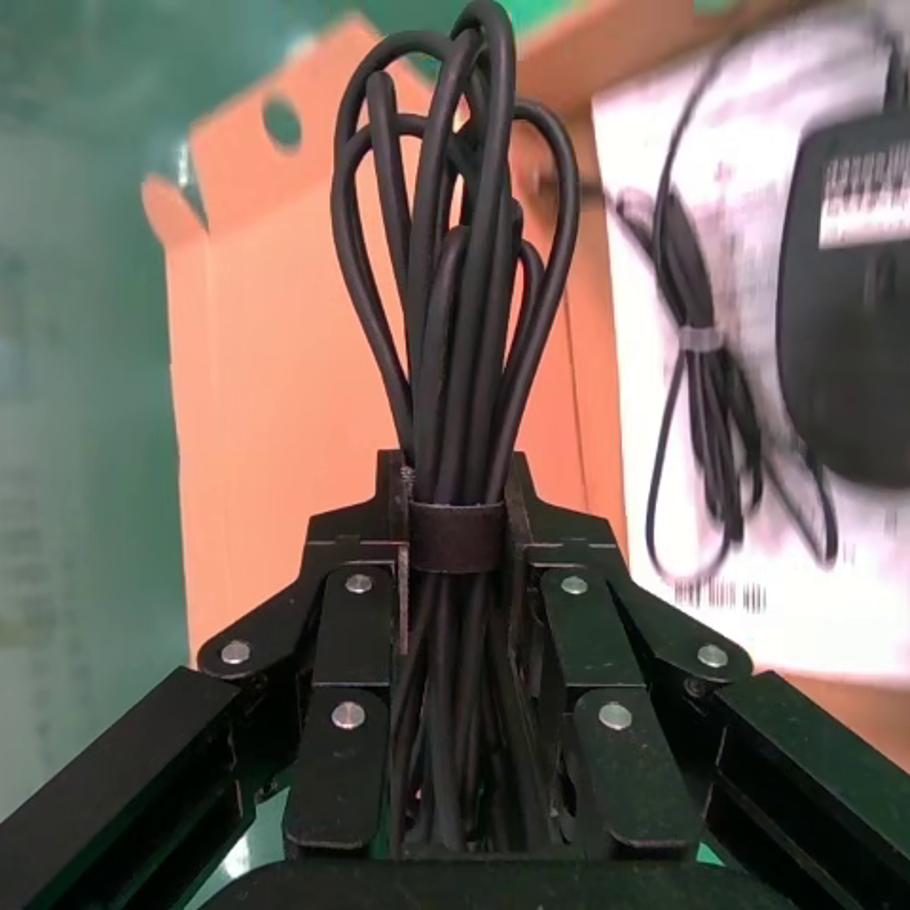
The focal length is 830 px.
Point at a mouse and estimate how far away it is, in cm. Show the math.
Location: (901, 285)
Opposite edges: (908, 109), (908, 488)
Span in pixels = 488 − 109 = 379 px
True span ≈ 10.3 cm
Depth = focal length × true span ÷ span in pixels = 830 × 10.3 ÷ 379 = 22.6 cm
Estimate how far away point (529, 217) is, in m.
0.319
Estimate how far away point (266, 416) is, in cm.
41.3
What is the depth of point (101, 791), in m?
0.085
